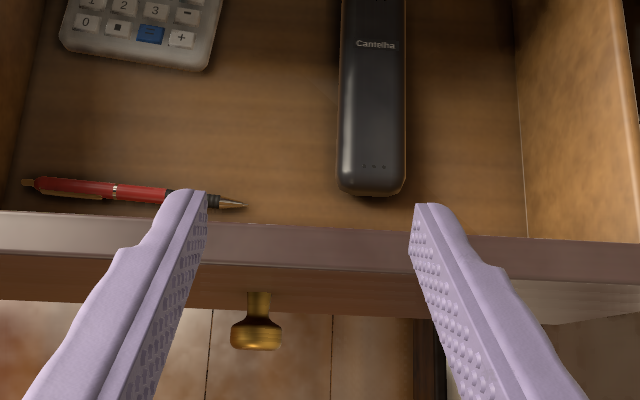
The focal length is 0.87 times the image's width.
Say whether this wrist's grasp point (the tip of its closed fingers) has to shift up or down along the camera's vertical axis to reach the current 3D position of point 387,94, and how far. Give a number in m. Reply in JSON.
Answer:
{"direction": "up", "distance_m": 0.074}

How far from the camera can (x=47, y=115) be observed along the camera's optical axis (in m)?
0.368

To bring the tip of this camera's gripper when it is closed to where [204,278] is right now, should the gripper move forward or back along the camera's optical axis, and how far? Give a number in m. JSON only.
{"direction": "forward", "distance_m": 0.058}

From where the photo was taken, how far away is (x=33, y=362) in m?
0.841

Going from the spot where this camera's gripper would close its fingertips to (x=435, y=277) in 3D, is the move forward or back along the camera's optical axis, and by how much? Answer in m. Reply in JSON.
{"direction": "back", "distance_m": 0.029}

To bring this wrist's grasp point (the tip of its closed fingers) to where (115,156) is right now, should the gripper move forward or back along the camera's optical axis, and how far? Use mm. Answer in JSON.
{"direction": "forward", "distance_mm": 194}

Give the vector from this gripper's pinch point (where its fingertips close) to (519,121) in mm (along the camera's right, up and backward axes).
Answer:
(142, 61, -219)

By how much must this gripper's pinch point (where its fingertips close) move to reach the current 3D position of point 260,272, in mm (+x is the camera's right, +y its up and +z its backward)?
(-19, -20, -38)

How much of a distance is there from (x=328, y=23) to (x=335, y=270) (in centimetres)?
25.4

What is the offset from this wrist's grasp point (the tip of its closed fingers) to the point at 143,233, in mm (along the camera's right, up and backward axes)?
(-59, -5, -28)

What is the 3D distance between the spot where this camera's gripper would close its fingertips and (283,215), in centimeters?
19.1

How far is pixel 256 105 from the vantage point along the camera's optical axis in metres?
0.379

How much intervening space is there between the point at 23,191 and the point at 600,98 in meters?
0.341

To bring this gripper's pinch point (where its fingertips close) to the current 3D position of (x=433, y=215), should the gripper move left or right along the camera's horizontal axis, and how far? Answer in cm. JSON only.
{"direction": "right", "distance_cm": 3.5}

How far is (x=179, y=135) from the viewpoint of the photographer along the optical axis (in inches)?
14.54

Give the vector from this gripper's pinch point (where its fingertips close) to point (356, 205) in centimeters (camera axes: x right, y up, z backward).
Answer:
(2.7, 0.3, -19.5)

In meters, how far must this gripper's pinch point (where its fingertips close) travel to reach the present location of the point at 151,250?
0.055

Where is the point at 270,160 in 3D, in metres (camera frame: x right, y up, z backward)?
(-0.033, 0.026, -0.368)

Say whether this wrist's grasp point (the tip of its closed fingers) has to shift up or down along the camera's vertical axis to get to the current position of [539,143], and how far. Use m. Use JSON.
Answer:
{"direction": "up", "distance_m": 0.043}

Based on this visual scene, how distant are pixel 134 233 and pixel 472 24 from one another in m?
0.310
